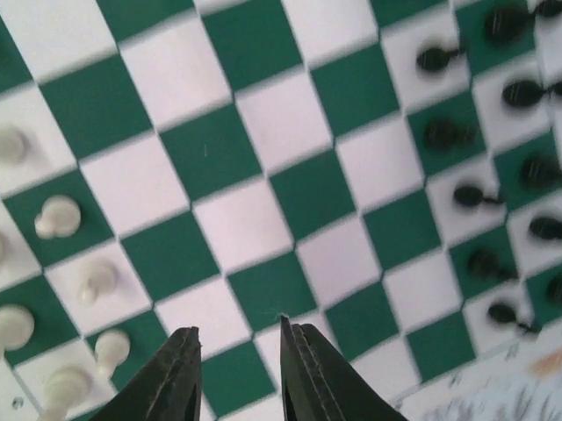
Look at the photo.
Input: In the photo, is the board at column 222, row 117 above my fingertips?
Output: Yes.
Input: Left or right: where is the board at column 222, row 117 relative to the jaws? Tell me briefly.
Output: Left, that's it.
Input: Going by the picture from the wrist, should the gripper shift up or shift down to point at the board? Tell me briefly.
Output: Shift up, then it points at the board.
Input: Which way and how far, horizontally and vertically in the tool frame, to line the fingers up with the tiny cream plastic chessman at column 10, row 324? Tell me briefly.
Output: Move the gripper 0.106 metres left and 0.044 metres down.
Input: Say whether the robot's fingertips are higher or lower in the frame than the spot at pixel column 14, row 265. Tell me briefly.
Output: In the frame, the robot's fingertips appear lower than the spot at pixel column 14, row 265.
